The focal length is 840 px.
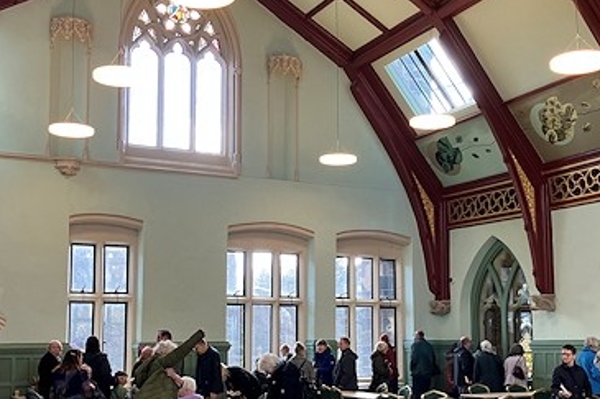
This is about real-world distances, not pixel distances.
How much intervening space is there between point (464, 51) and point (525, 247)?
3.54m

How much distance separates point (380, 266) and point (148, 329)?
4943 mm

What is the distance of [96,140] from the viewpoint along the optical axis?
1354cm

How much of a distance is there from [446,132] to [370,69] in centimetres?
183

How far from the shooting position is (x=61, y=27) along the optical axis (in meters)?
13.4

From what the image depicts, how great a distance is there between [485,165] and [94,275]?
690cm

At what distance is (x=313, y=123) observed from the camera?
15424 millimetres

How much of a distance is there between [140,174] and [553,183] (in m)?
6.70

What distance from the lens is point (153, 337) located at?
1350 centimetres

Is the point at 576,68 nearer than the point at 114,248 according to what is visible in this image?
Yes

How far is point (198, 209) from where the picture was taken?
14.2 metres

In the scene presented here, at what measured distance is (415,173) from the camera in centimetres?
1591

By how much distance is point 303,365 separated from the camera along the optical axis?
1128 cm

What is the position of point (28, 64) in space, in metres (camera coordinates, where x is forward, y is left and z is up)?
(13.14, 4.15, 2.05)

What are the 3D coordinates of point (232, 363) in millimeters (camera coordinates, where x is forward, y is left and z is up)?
(14590, 1179, -2877)

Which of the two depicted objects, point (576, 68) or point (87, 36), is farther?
point (87, 36)

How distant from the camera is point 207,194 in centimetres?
1432

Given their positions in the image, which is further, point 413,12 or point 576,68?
point 413,12

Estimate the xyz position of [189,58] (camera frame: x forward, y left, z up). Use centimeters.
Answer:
(1461, 188, 241)

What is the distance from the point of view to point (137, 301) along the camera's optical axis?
1364 centimetres

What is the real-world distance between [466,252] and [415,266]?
1.15 metres
